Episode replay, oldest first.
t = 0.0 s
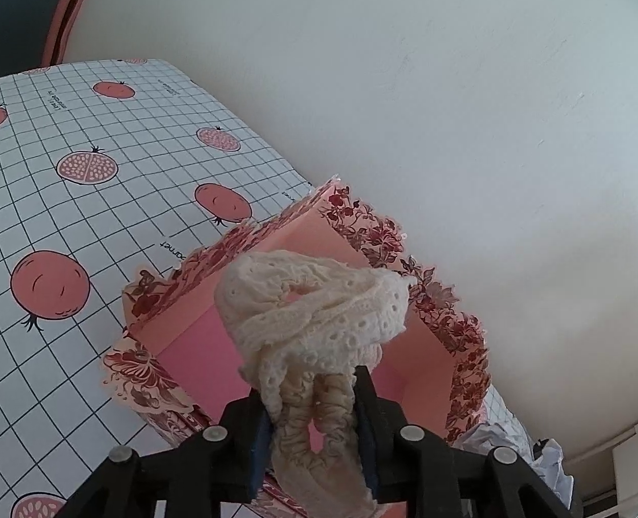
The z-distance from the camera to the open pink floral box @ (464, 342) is 0.291 metres.
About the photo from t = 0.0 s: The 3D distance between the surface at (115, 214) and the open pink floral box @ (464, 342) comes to 0.365 metres.
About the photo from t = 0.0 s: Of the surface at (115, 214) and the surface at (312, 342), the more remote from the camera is the surface at (115, 214).
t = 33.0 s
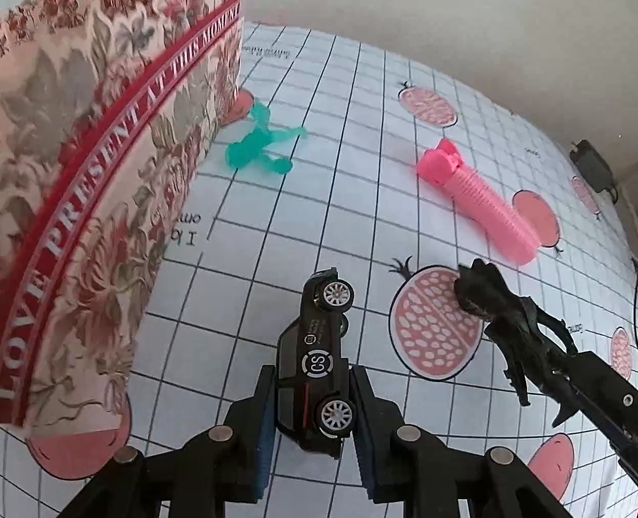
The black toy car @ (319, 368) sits 0.099 metres from the camera.
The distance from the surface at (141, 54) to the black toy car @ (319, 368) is 0.123 metres.
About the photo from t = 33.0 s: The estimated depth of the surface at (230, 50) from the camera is 0.153 metres.
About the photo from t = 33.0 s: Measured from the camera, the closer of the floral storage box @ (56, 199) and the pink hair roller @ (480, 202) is the floral storage box.
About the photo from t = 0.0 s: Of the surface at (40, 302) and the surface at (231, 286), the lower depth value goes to the surface at (231, 286).
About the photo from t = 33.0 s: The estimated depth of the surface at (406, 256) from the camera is 0.177 metres.
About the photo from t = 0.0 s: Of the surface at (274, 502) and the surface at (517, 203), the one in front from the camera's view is the surface at (274, 502).
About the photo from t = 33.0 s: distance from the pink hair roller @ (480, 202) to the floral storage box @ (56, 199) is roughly 0.221 metres
